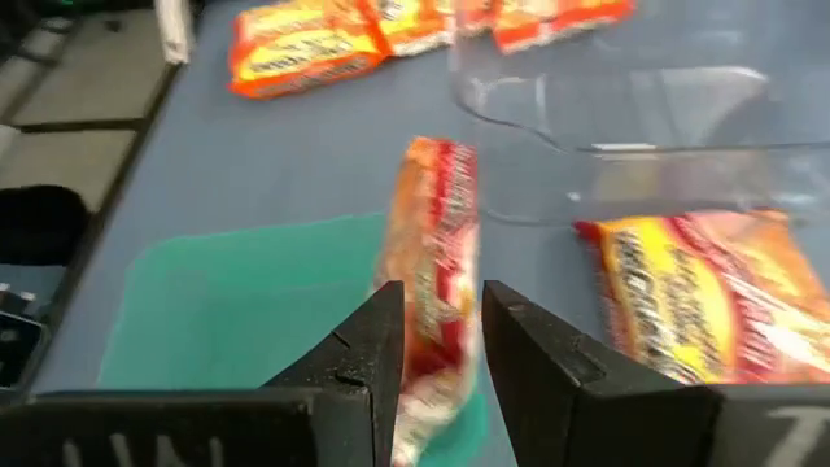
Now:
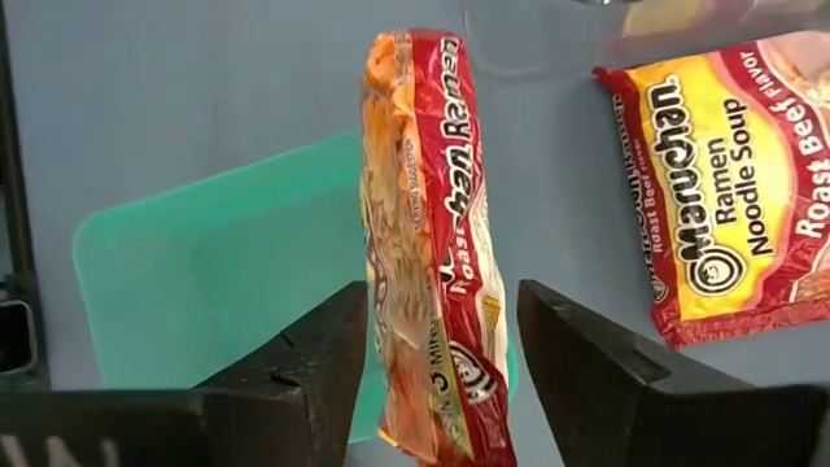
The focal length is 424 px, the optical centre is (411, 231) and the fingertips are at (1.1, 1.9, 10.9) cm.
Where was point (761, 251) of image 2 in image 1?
[716, 371]
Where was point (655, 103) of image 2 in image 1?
[619, 244]
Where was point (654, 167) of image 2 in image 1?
[619, 292]
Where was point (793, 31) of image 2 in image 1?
[718, 209]
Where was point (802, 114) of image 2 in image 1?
[732, 265]
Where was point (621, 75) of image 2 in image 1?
[593, 224]
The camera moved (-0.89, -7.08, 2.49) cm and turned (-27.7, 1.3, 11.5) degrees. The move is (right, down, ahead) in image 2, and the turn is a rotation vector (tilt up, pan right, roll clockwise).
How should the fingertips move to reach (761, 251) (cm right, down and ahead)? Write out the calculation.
Match in image 1: (716, 371)
Lens distortion: small
With the camera's turn undone = (716, 371) rotated by (27.7, -1.3, -11.5) degrees = (701, 100)
Shift in y = 100 - 251 = -151 px
Pixels from centre = 100 - 231 = -131 px
Depth = (focal length × move down - pixels from centre × move ahead) / shift = (424 × (-7.08) - (-131) × 2.49) / (-151) = (-3001.92 - (-326.19)) / (-151) = -2675.73 / (-151) = 17.7 cm
Right of the camera ≈ 14.9 cm
Down from the camera ≈ 0.8 cm
From the fingertips = (right, down, depth) - fingertips = (14.9, 0.8, 17.7) - (1.1, 1.9, 10.9) = (13.8, -1.1, 6.8) cm
Between the fingers? no
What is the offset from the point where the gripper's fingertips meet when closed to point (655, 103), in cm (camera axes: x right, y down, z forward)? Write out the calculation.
Match in image 1: (619, 244)
Lens distortion: small
With the camera's turn undone = (619, 244) rotated by (27.7, -1.3, -11.5) degrees = (611, -22)
Shift in y = -22 - 103 = -125 px
Pixels from centre = -22 - 231 = -253 px
Depth = (focal length × move down - pixels from centre × move ahead) / shift = (424 × (-7.08) - (-253) × 2.49) / (-125) = (-3001.92 - (-629.97)) / (-125) = -2371.95 / (-125) = 19.0 cm
Right of the camera ≈ 11.1 cm
Down from the camera ≈ -5.8 cm
From the fingertips = (right, down, depth) - fingertips = (11.1, -5.8, 19.0) - (1.1, 1.9, 10.9) = (10.0, -7.7, 8.1) cm
Between the fingers? no
